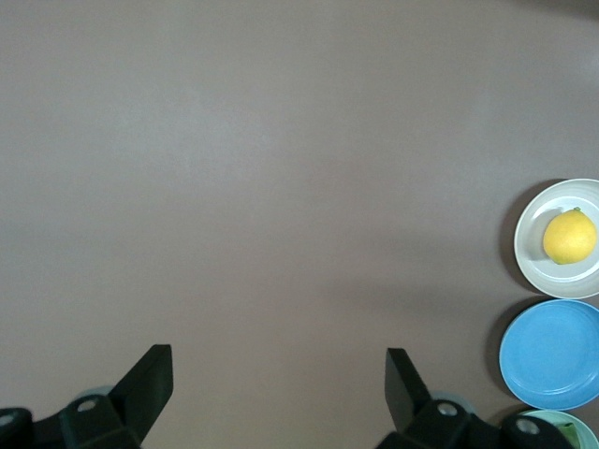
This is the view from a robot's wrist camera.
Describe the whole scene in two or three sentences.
A mostly empty, smooth grey-beige surface fills the view, with round dishes lined up along the right edge. A white dish holds a lemon, a blue one below it looks empty, and a pale green one at the bottom is partly hidden. Two black gripper fingers reach in from the bottom of the picture.
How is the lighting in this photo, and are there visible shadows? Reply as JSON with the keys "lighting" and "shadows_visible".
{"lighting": "soft and slightly dim", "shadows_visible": true}
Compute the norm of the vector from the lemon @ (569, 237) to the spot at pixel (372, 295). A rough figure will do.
around 31 centimetres
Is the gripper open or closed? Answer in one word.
Open
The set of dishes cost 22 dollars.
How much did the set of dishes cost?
The set of dishes cost 22 dollars.
